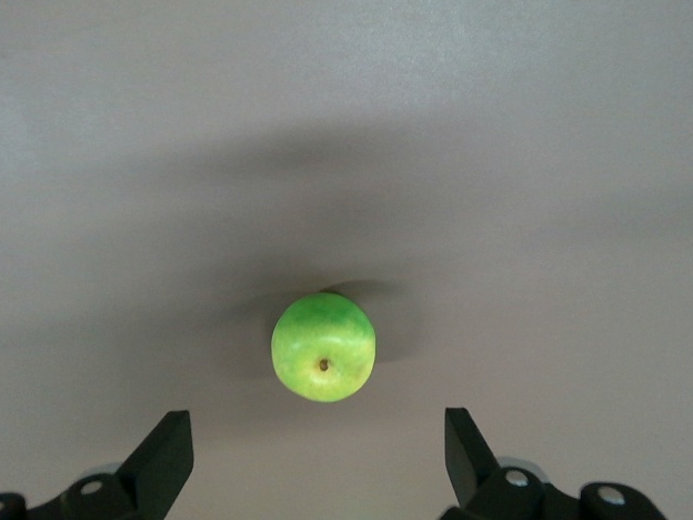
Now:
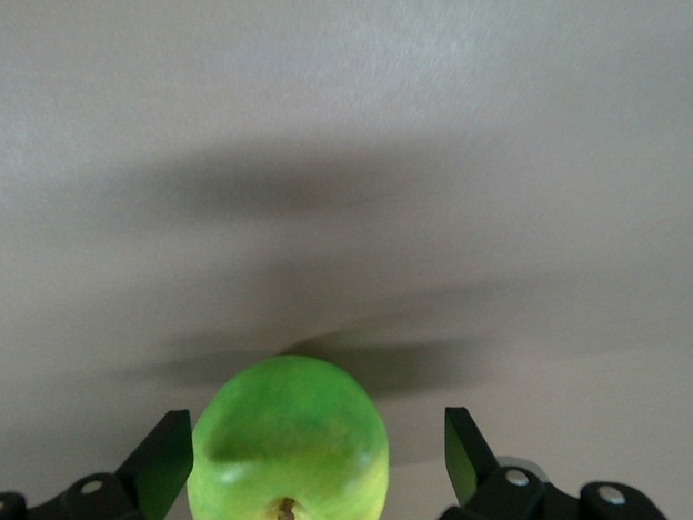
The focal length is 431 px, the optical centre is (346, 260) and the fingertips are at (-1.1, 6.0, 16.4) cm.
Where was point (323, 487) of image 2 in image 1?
[343, 350]
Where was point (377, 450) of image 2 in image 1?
[369, 337]
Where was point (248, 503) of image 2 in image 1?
[306, 357]
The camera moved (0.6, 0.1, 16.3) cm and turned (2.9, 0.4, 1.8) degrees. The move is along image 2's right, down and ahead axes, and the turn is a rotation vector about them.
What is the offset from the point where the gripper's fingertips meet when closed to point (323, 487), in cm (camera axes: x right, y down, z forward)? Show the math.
In image 1: (343, 350)
Lens distortion: small
Without the rotation = (343, 350) rotated by (-2.9, -0.4, -1.8) degrees = (343, 373)
Parallax in y = 373 − 487 = -114 px
Pixels from centre = 373 − 260 = 113 px
Depth = (focal length × move down − pixels from centre × move ahead) ÷ parallax = (431 × 0.1 − 113 × 16.3) ÷ (-114) = (43.1 − 1841.9) ÷ (-114) = -1798.8 ÷ (-114) = 15.8 cm
Right of the camera = (x − centre x) × depth ÷ focal length = (323 − 346) × 15.8 ÷ 431 = -0.8 cm
Down from the camera = (y − centre y) × depth ÷ focal length = (487 − 260) × 15.8 ÷ 431 = 8.3 cm
From the fingertips = (right, down, depth) − fingertips = (-0.8, 8.3, 15.8) − (-1.1, 6.0, 16.4) = (0.3, 2.3, -0.6) cm
Is that point where the fingertips would close? no
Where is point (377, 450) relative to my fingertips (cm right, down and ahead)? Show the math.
In image 1: (369, 337)
Lens distortion: small
Without the rotation = (369, 337) rotated by (-2.9, -0.4, -1.8) degrees = (369, 359)
Parallax in y = 359 − 450 = -91 px
Pixels from centre = 359 − 260 = 99 px
Depth = (focal length × move down − pixels from centre × move ahead) ÷ parallax = (431 × 0.1 − 99 × 16.3) ÷ (-91) = (43.1 − 1613.7) ÷ (-91) = -1570.6 ÷ (-91) = 17.3 cm
Right of the camera = (x − centre x) × depth ÷ focal length = (377 − 346) × 17.3 ÷ 431 = 1.2 cm
Down from the camera = (y − centre y) × depth ÷ focal length = (450 − 260) × 17.3 ÷ 431 = 7.6 cm
From the fingertips = (right, down, depth) − fingertips = (1.2, 7.6, 17.3) − (-1.1, 6.0, 16.4) = (2.3, 1.6, 0.9) cm
Is that point where the fingertips would close? no
